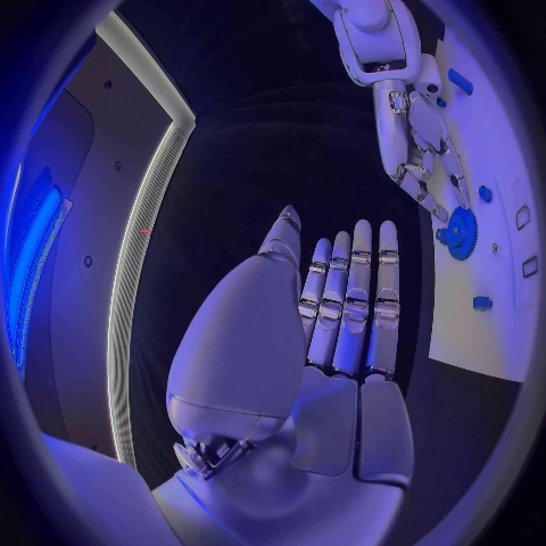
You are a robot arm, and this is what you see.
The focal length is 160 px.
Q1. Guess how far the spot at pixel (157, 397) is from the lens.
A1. 0.63 meters

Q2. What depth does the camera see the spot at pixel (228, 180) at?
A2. 0.74 meters

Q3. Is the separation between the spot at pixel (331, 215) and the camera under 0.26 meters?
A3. no

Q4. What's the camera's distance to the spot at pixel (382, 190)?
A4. 0.48 meters

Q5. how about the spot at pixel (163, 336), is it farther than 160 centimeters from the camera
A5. no

